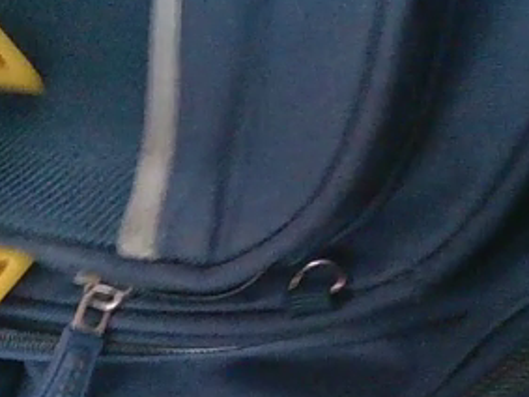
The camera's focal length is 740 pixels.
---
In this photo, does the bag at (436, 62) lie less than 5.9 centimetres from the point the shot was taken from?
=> nope
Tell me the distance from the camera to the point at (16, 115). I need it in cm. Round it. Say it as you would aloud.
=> seventeen centimetres
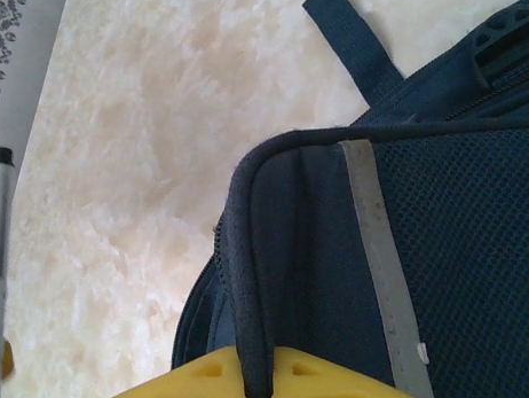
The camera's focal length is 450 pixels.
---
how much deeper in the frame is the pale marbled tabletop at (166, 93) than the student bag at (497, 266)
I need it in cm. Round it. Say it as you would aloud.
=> twenty-nine centimetres
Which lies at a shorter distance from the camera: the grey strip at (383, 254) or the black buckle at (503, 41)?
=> the grey strip
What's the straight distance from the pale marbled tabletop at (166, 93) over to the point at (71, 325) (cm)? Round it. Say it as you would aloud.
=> twenty-four centimetres
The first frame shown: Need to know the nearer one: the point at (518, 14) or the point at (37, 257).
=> the point at (518, 14)
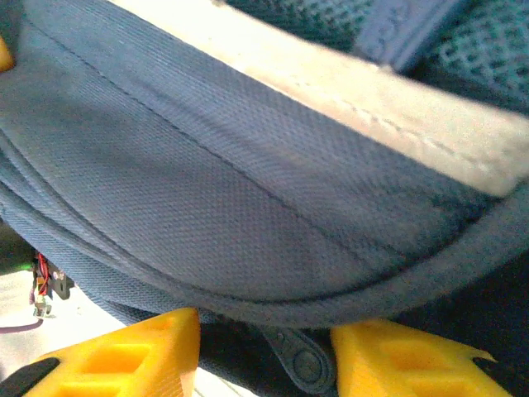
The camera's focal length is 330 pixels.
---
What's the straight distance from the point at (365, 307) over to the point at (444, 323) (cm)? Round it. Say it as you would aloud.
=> three centimetres
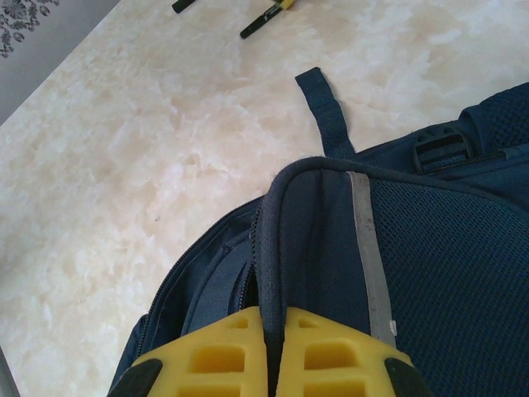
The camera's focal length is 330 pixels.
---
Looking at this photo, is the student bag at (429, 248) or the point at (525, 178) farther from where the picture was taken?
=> the point at (525, 178)
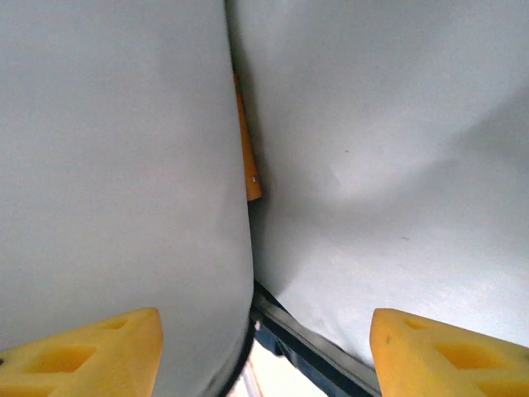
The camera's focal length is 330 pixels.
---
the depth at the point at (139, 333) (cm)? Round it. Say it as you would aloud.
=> eight centimetres
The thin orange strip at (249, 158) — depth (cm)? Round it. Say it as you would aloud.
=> twenty-three centimetres
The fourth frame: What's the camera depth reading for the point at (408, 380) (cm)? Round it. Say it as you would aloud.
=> six centimetres
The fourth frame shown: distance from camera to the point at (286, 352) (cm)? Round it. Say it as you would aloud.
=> seven centimetres
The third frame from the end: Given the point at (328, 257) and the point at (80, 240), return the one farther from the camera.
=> the point at (80, 240)
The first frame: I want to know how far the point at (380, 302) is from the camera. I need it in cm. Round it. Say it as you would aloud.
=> fourteen centimetres
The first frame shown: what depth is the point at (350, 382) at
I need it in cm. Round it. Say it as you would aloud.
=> fifteen centimetres
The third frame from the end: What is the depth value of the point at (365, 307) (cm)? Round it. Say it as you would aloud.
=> six centimetres
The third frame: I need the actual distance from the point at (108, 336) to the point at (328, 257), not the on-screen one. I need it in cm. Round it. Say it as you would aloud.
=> five centimetres
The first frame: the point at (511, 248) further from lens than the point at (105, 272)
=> nope
